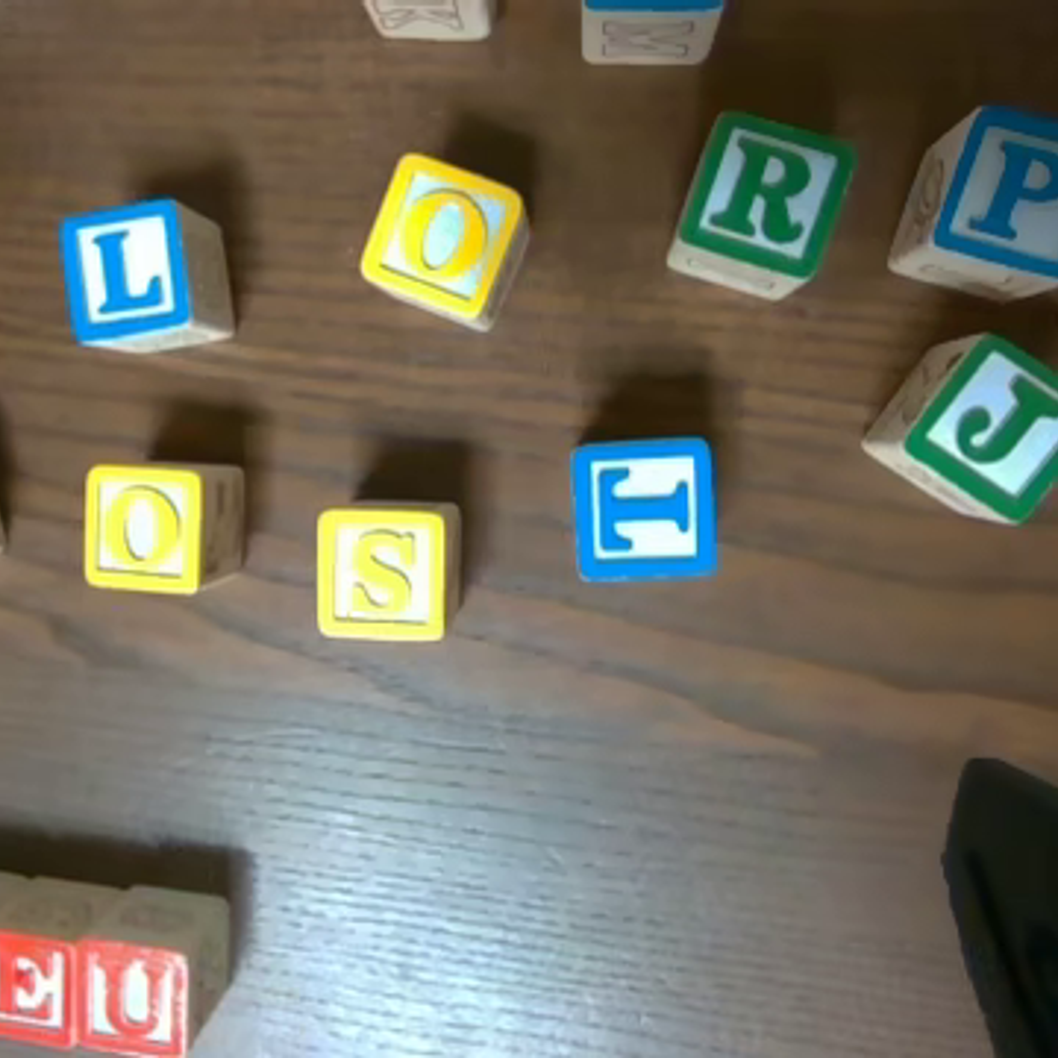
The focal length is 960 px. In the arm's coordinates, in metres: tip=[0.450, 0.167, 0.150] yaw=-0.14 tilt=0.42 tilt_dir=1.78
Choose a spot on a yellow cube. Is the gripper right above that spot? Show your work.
Yellow cube: pixel (451, 233)
Where the gripper would land: (526, 638)
Offset right in the picture ~ -0.015 m
Offset up in the picture ~ 0.096 m
Picture right, in the arm's axes = (cos(yaw), sin(yaw)) = (cos(-0.14), sin(-0.14)) = (0.990, -0.140)
Picture up, in the arm's axes = (-sin(yaw), cos(yaw)) = (0.140, 0.990)
Move = offset right * picture right + offset up * picture up = -0.015 * (0.990, -0.140) + 0.096 * (0.140, 0.990) = (-0.001, 0.097) m
New position = tip + move = (0.450, 0.167) + (-0.001, 0.097) = (0.449, 0.264) m
Distance to move = sqrt((-0.001)**2 + 0.097**2) = 0.097 m
Lined up (within 0.02 m)? 0.097 >= 0.02, so no
